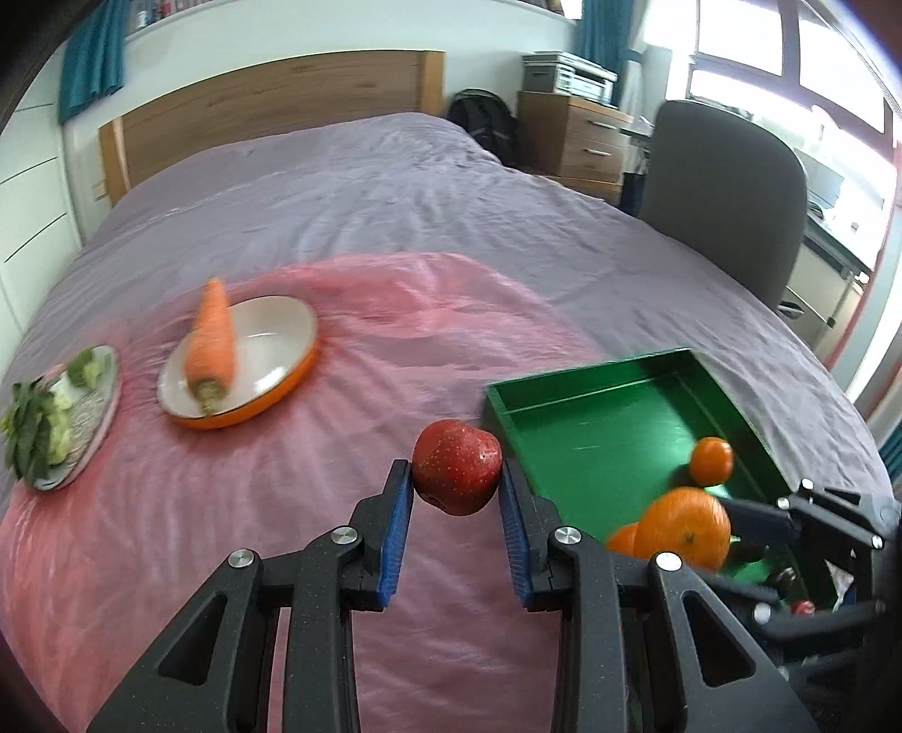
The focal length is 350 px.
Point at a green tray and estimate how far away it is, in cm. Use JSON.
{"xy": [602, 438], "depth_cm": 23.8}
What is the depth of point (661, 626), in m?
0.047
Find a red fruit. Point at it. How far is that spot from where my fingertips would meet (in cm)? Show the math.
Where the fingertips would meet: at (451, 471), depth ≈ 13.1 cm
Red fruit: at (455, 456), depth ≈ 10.3 cm
Ahead = object depth − fingertip depth = 10.3 − 13.1 = -2.8 cm
Right of the fingertips ≈ 0.1 cm
Down from the fingertips ≈ -1.2 cm
Straight-line distance = √(ahead² + right² + down²) = √((-2.8)² + 0.1² + (-1.2)²) = 3.0 cm
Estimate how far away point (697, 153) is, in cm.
44.9
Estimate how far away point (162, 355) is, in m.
0.277
